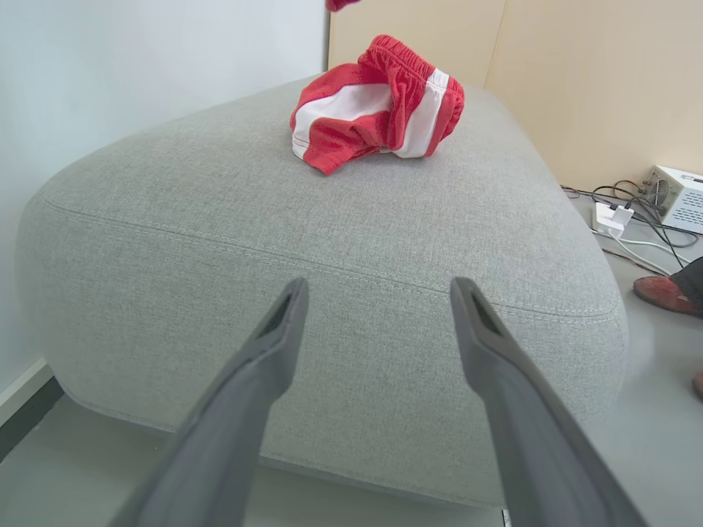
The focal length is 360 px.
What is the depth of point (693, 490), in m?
0.483
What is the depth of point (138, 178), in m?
0.287
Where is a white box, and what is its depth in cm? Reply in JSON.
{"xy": [700, 202], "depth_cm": 125.0}
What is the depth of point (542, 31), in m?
1.227
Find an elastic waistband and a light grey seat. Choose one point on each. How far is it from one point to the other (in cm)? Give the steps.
Elastic waistband: at (405, 58), depth ≈ 30.3 cm
Light grey seat: at (271, 242), depth ≈ 26.7 cm
Difference in the image plane ≈ 19.2 cm
Depth difference = 30.3 − 26.7 = 3.6 cm
Distance = √(difference in the image plane² + depth difference²) = √(19.2² + 3.6²) = 19.5 cm
